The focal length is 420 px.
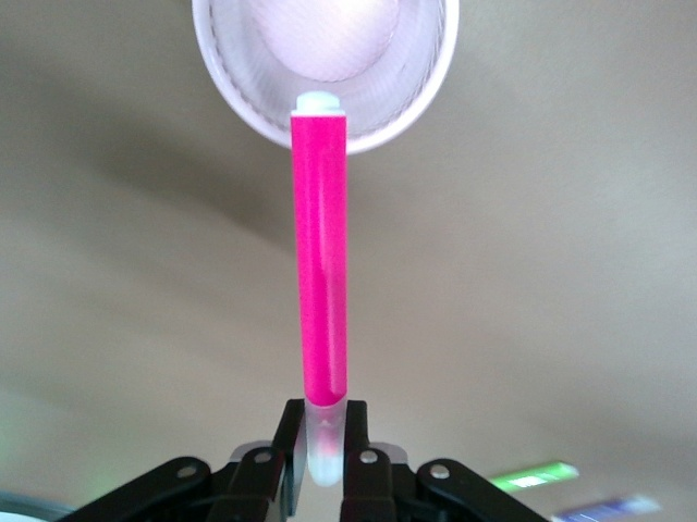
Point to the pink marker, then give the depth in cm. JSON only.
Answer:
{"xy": [321, 273], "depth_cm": 12.7}

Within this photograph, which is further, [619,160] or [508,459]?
[508,459]

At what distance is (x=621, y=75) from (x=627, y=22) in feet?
0.094

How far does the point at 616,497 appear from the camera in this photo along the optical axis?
0.624 meters

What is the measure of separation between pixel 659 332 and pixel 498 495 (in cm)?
39.2

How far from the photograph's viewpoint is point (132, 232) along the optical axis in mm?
296

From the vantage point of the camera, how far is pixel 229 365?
38.9 centimetres

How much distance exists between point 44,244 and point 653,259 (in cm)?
46.5

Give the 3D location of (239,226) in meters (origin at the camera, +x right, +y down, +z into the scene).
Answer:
(-0.080, -0.028, 0.299)

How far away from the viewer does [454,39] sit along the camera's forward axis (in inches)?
5.57

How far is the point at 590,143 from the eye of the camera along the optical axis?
27.4 cm

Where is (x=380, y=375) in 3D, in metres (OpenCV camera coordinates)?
(0.028, 0.107, 0.412)

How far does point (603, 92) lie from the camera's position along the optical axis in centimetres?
25.4

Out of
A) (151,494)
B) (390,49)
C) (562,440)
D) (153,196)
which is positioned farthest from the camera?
(562,440)

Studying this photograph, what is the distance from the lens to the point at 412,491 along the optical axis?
10.9cm

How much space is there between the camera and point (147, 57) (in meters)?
0.229

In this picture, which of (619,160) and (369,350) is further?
(369,350)

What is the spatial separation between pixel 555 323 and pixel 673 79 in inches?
8.19
